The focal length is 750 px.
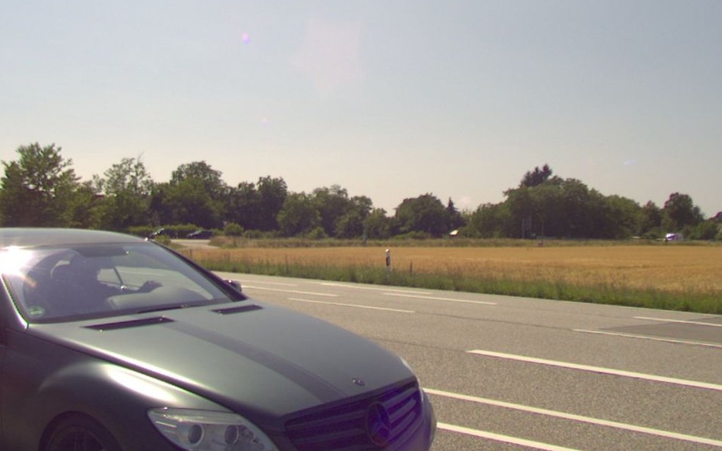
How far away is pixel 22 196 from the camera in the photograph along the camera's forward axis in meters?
48.3

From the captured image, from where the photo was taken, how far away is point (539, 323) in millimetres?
12525

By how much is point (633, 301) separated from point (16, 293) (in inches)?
595

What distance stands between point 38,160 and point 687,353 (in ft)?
159

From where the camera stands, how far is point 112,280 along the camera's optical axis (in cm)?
552

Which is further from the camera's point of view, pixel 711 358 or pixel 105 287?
pixel 711 358

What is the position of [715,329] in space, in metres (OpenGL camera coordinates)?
(5.69, -1.64, -12.95)

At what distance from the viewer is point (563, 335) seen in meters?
10.9

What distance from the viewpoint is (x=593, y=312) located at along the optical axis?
52.0 feet

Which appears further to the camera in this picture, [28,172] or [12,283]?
[28,172]

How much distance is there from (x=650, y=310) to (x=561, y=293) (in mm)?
2259

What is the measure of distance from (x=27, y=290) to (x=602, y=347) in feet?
22.8

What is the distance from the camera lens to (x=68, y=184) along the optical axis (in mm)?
50590

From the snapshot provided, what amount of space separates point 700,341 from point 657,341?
2.52 feet

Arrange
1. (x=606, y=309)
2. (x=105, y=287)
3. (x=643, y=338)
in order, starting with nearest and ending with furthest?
(x=105, y=287) → (x=643, y=338) → (x=606, y=309)

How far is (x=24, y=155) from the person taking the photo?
50.7 meters

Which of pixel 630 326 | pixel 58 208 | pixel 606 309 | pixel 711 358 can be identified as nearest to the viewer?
pixel 711 358

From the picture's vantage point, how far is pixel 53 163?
50170 mm

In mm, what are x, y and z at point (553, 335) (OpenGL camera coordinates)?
(2675, -1489, -10992)

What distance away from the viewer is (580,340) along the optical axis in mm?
10209

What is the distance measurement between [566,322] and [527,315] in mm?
1084

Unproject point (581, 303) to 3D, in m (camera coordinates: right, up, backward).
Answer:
(5.18, -1.80, -18.66)
